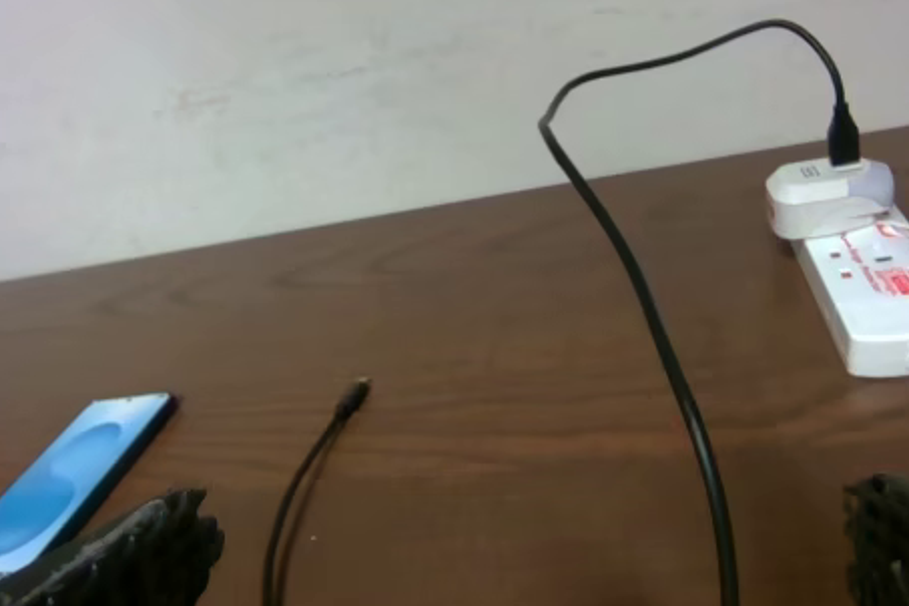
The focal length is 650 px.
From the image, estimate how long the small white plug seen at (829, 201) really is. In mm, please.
71
